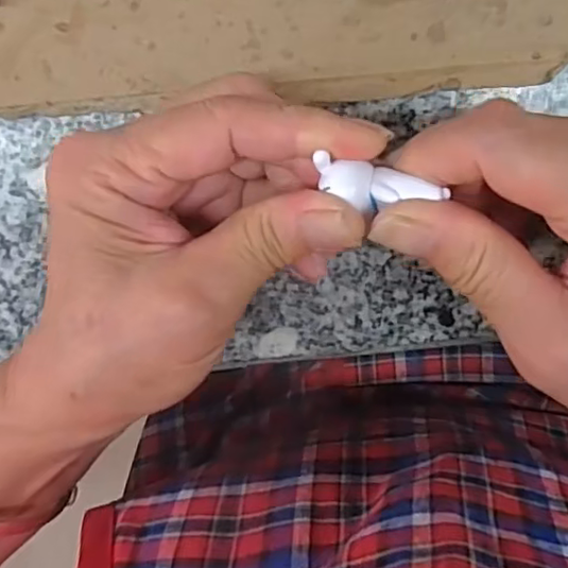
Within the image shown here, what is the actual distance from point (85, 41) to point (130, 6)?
0.066 ft

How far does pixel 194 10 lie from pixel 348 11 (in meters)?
0.054

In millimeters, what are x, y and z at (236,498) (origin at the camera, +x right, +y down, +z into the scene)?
(-13, 61, 206)

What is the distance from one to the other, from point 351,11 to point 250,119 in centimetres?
7.3

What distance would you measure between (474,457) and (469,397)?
7.0 centimetres

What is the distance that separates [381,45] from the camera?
0.700 feet

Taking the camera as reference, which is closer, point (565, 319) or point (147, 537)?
point (565, 319)

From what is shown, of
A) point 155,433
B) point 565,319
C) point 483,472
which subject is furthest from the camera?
point 155,433

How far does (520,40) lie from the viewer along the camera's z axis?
20.7cm

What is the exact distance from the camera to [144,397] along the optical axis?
0.619 ft

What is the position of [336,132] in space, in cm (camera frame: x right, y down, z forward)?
(1.4, -4.2, 16.9)

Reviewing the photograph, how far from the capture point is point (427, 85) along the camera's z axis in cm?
21.4

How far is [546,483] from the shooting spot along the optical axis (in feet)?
0.626

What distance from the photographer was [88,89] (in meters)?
0.228

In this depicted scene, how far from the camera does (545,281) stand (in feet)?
0.539

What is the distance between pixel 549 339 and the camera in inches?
6.32

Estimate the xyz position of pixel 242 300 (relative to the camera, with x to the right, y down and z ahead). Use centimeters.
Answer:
(-1.1, 0.3, 18.1)

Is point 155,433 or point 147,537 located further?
point 155,433

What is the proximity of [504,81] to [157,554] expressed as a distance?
183mm

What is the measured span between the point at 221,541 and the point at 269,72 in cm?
14.7

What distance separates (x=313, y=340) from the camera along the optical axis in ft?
0.823

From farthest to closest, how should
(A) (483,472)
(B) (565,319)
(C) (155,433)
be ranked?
(C) (155,433) → (A) (483,472) → (B) (565,319)
